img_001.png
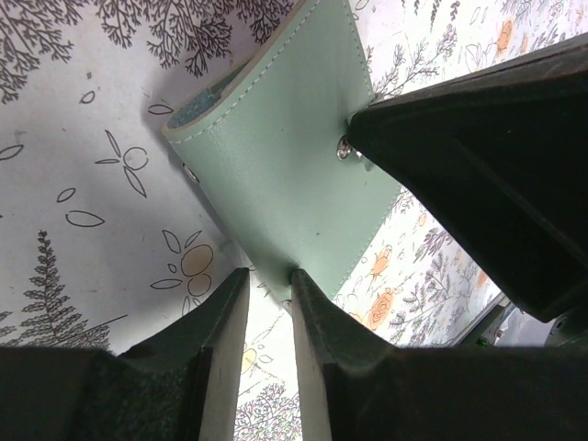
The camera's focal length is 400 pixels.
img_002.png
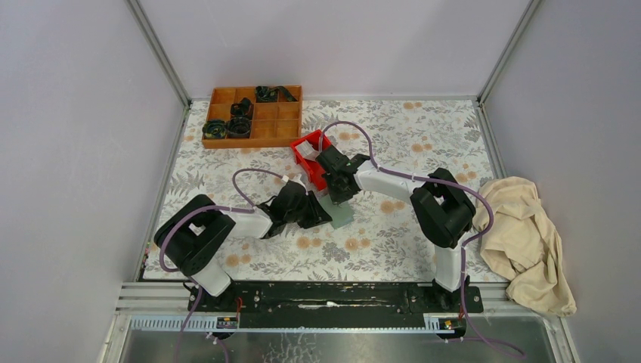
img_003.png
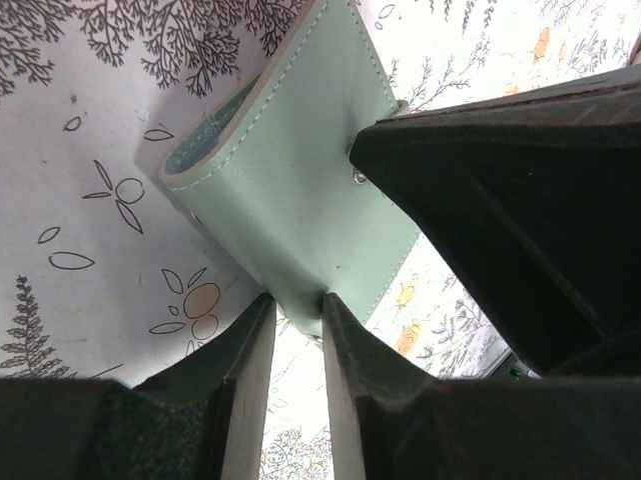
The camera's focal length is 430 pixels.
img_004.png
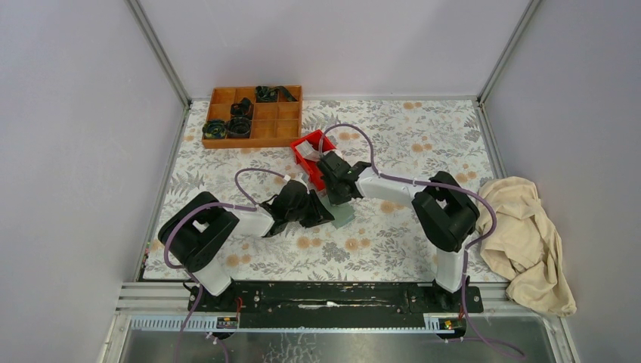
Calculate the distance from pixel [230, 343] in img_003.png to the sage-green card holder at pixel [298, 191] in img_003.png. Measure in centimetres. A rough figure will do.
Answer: Just about 5 cm.
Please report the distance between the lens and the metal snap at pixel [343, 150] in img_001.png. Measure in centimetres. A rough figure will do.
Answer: 15 cm, roughly.
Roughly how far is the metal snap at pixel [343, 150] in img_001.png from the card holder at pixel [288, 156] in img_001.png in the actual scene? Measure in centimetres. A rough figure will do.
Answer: Best guess: 3 cm.
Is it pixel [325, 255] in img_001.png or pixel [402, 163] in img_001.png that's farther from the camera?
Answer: Pixel [325, 255] in img_001.png.
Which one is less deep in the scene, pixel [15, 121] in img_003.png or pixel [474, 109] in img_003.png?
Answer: Pixel [15, 121] in img_003.png is in front.
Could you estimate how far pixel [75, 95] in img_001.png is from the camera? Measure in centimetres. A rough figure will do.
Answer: 9 cm, roughly.
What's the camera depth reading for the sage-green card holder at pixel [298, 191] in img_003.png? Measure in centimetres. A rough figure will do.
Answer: About 12 cm from the camera.
